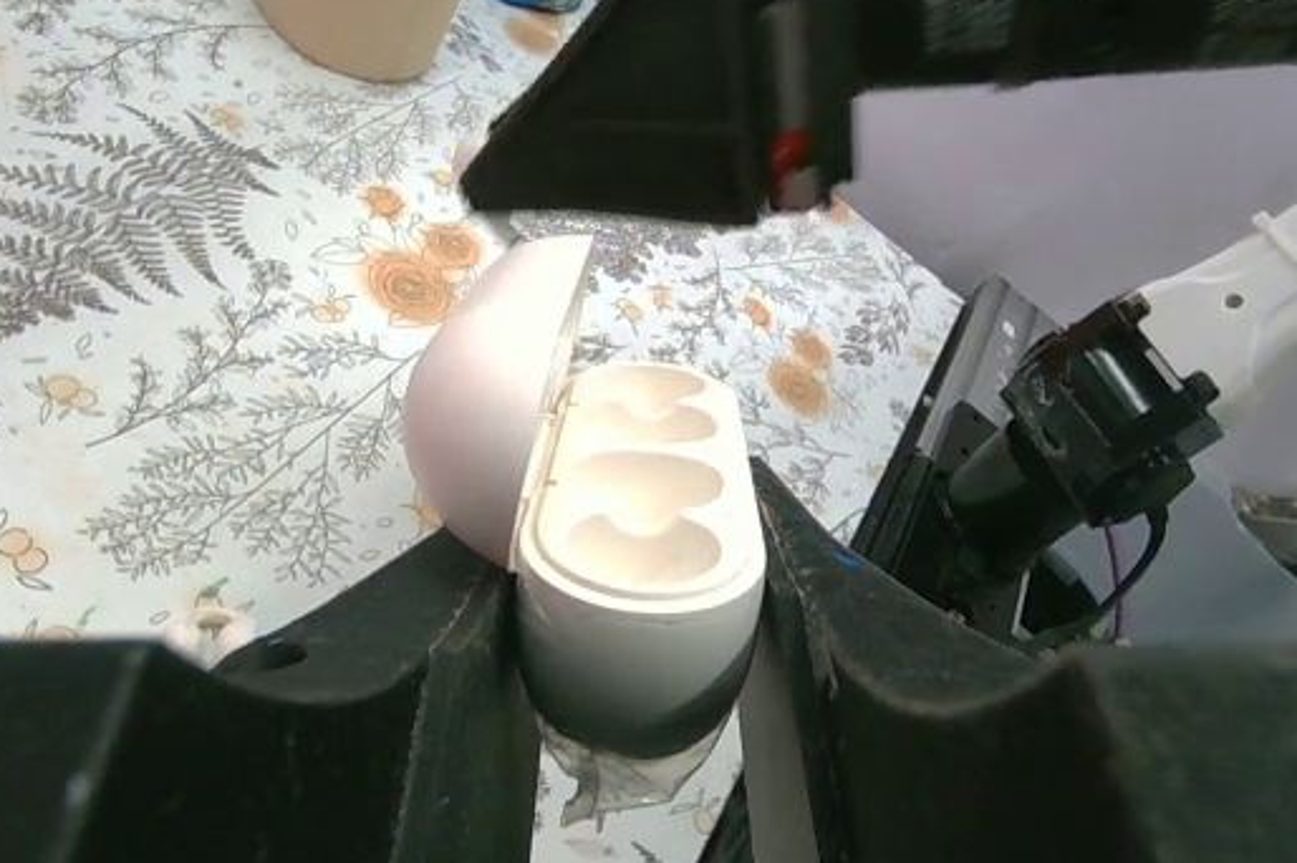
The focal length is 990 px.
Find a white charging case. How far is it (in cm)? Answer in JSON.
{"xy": [601, 483], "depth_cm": 10.3}
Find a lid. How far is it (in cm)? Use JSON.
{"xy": [483, 384], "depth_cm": 9.4}
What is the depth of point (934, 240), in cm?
77.5
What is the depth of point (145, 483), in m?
0.328
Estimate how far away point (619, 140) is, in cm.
24.1
